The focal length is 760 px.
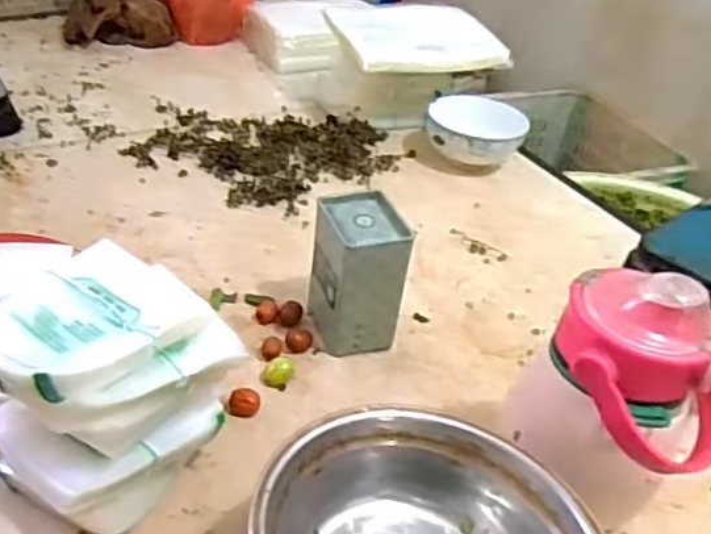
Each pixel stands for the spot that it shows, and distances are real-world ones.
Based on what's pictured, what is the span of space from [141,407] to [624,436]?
294 millimetres

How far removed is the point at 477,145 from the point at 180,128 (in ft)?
1.214

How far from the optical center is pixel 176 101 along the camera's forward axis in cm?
103.5

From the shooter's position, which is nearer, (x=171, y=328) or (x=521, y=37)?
(x=171, y=328)

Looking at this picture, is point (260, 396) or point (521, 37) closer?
point (260, 396)

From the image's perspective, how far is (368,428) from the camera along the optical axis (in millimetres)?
482

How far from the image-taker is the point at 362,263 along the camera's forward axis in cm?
62.8

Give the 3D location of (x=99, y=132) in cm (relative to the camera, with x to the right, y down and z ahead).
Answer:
(-32.9, -17.4, 93.7)

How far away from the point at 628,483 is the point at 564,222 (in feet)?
1.464

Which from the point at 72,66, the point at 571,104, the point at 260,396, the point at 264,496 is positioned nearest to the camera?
the point at 264,496

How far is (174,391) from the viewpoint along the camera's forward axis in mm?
470

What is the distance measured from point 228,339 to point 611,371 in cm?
23.7

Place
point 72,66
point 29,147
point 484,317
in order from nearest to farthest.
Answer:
point 484,317 → point 29,147 → point 72,66

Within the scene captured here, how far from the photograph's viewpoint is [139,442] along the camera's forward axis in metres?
0.485

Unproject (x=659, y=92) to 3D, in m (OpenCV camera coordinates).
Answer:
(0.560, -0.329, 1.607)

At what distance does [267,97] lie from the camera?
109.5 centimetres

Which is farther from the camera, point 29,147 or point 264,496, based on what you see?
point 29,147

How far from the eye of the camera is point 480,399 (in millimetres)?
668

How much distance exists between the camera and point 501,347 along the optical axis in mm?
720

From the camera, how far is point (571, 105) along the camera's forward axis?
172.7cm

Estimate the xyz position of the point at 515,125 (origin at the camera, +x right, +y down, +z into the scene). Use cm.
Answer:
(18.4, -16.8, 97.6)

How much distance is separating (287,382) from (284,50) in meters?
0.678

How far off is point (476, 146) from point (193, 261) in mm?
380
